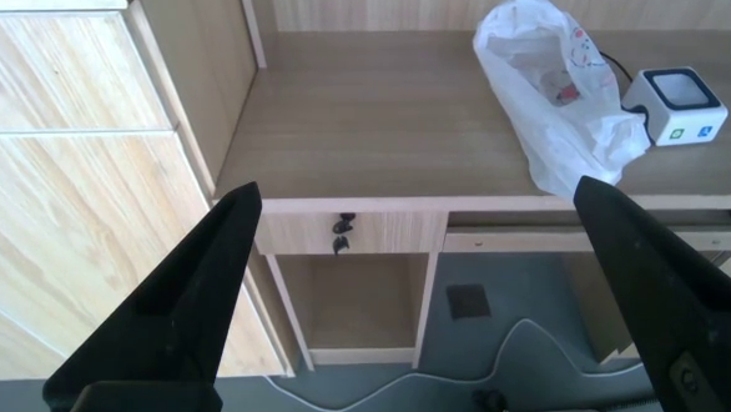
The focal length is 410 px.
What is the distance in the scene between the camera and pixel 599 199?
0.113m

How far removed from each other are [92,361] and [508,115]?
1.859 feet

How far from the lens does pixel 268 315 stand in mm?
743

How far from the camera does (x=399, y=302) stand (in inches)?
38.55

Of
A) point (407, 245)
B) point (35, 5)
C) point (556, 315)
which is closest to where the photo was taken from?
point (35, 5)

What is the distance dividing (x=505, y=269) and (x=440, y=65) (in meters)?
0.669

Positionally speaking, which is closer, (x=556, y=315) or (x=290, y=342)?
(x=290, y=342)

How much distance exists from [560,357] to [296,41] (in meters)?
0.950

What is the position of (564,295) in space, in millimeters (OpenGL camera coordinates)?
(547, -246, -1091)

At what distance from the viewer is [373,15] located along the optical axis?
74.6 centimetres

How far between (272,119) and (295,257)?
11.18 inches

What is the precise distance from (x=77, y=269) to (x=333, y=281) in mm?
547

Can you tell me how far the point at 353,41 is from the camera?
2.428ft

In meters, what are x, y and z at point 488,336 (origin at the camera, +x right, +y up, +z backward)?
(0.318, -0.336, -1.029)

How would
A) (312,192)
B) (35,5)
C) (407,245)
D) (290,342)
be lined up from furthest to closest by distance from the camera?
(290,342)
(407,245)
(312,192)
(35,5)

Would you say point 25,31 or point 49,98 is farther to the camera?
point 49,98

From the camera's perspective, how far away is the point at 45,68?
372mm

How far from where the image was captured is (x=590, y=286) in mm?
1007

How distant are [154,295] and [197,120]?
419 millimetres

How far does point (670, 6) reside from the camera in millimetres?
731

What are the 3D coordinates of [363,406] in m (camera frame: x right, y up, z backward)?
(-0.003, -0.466, -0.937)

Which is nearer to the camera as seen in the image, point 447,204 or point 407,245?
point 447,204

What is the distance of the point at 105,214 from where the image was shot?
20.10 inches
